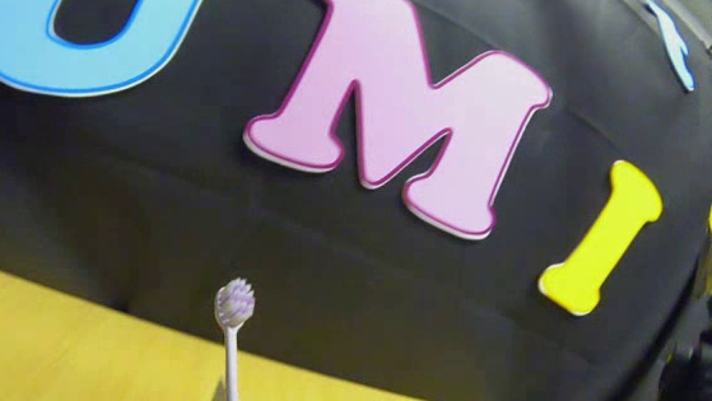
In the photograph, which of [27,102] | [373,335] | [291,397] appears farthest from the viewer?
[373,335]

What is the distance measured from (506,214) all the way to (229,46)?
1.436ft

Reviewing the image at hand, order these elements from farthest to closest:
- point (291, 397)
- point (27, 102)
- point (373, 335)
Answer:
point (373, 335) → point (291, 397) → point (27, 102)

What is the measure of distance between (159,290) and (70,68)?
367 mm

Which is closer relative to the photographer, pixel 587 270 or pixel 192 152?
pixel 192 152

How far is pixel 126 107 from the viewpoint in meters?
0.426

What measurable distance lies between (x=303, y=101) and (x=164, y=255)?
289 mm

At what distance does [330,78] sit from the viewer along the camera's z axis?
0.477 meters

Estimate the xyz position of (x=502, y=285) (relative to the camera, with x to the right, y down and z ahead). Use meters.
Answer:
(0.237, 0.134, 0.609)

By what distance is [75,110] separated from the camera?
40.6 centimetres

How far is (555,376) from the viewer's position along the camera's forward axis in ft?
2.292

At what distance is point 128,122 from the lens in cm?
43.1

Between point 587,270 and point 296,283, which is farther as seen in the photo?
point 587,270

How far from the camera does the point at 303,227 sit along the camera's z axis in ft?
1.711

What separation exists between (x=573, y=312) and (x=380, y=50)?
0.577 metres

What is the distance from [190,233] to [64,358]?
24.0 cm

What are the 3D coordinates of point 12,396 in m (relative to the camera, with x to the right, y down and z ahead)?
(-0.319, 0.194, 0.238)

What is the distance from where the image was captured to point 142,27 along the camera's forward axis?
0.397m

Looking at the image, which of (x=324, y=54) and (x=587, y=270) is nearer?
(x=324, y=54)

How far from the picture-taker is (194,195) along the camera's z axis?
1.567 ft

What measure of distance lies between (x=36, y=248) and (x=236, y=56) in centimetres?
40.3

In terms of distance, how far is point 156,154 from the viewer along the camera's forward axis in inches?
17.80

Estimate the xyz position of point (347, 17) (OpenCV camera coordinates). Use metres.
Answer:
(0.008, -0.259, 0.461)
